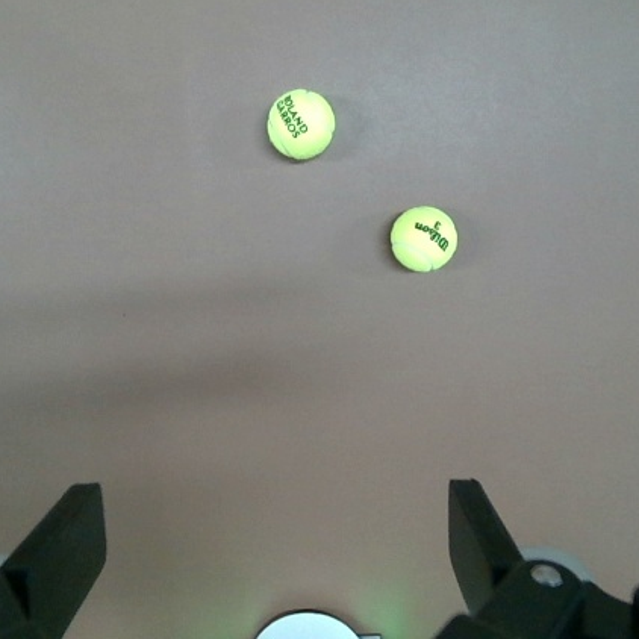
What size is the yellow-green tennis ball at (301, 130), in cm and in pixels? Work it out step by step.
Actual span ≈ 6.7 cm
Edge pixels: (301, 90), (301, 159)
Apparent span = 159 − 90 = 69 px
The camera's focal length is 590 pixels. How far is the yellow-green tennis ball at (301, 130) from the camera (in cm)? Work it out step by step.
Distance from the camera = focal length × actual span / apparent span = 590 × 6.7 / 69 = 57.3 cm
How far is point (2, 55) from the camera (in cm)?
61.2
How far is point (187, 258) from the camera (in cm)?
64.6
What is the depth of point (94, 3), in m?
0.604
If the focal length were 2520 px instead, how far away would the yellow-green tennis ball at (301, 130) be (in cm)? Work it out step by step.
Distance from the camera = focal length × actual span / apparent span = 2520 × 6.7 / 69 = 244.7 cm
